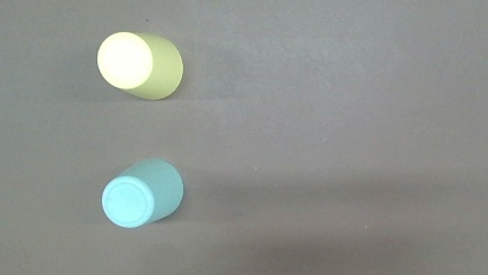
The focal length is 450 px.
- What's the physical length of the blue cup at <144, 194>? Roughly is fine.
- close to 101 mm
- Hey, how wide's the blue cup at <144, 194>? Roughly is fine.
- Around 65 mm across.
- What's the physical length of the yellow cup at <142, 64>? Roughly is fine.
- I make the yellow cup at <142, 64> about 97 mm.
